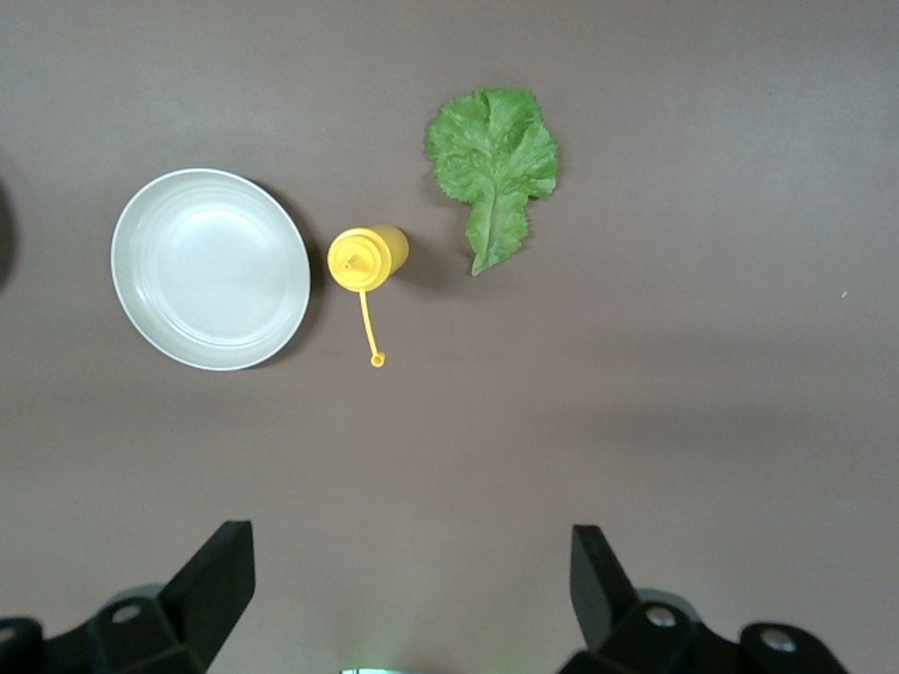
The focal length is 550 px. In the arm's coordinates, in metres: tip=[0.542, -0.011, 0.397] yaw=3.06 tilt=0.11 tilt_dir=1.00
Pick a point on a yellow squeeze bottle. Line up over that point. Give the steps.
Yellow squeeze bottle: at (363, 253)
Where the gripper would land: (459, 316)
Gap right in the picture ≈ -0.063 m
Gap up in the picture ≈ 0.072 m
Picture right, in the arm's axes = (cos(yaw), sin(yaw)) = (cos(3.06), sin(3.06)) = (-0.997, 0.082)
Picture up, in the arm's axes = (-sin(yaw), cos(yaw)) = (-0.082, -0.997)
Move = gap right × picture right + gap up × picture up = -0.063 × (-0.997, 0.082) + 0.072 × (-0.082, -0.997) = (0.057, -0.077) m
New position = tip + move = (0.542, -0.011) + (0.057, -0.077) = (0.599, -0.088) m
Distance to move = √(0.057² + (-0.077)²) = 0.096 m
Lined up to begin with (within 0.02 m)? 0.096 ≥ 0.02, so no
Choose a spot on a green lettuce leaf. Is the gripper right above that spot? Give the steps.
Green lettuce leaf: at (492, 146)
Where the gripper would land: (459, 316)
Gap right in the picture ≈ 0.033 m
Gap up in the picture ≈ 0.160 m
Picture right, in the arm's axes = (cos(yaw), sin(yaw)) = (cos(3.06), sin(3.06)) = (-0.997, 0.082)
Picture up, in the arm's axes = (-sin(yaw), cos(yaw)) = (-0.082, -0.997)
Move = gap right × picture right + gap up × picture up = 0.033 × (-0.997, 0.082) + 0.160 × (-0.082, -0.997) = (-0.046, -0.157) m
New position = tip + move = (0.542, -0.011) + (-0.046, -0.157) = (0.496, -0.168) m
Distance to move = √((-0.046)² + (-0.157)²) = 0.164 m
Lined up (within 0.02 m)? 0.164 ≥ 0.02, so no
